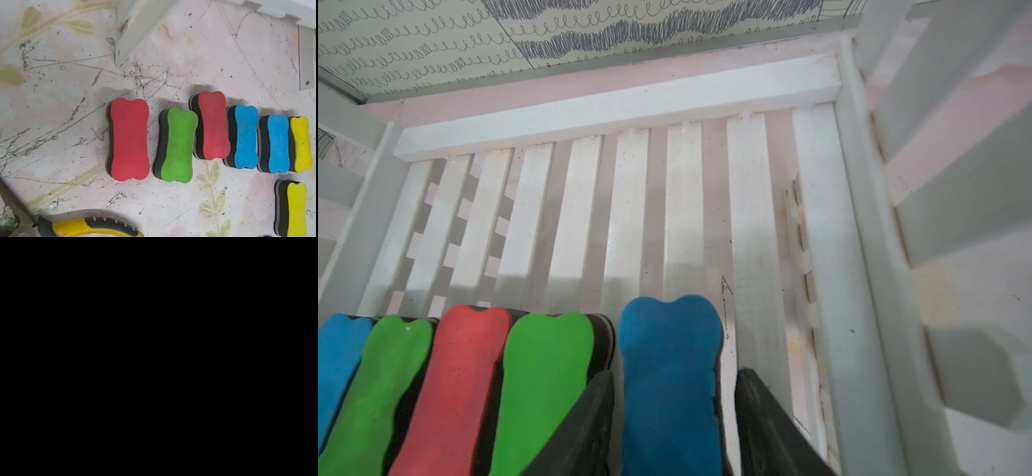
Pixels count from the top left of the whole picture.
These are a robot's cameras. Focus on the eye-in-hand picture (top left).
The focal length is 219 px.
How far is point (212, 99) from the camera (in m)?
0.246
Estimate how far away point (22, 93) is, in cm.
18.7
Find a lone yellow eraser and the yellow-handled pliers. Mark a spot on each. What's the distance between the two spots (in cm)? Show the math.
Lone yellow eraser: pixel (296, 211), depth ≈ 29.0 cm
Yellow-handled pliers: pixel (93, 227), depth ≈ 19.2 cm
Gap across the image ≈ 24.4 cm
Depth gap = 29.0 - 19.2 = 9.8 cm
Straight-line distance = √(gap across the image² + depth gap²) = √(24.4² + 9.8²) = 26.3 cm
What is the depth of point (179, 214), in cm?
24.4
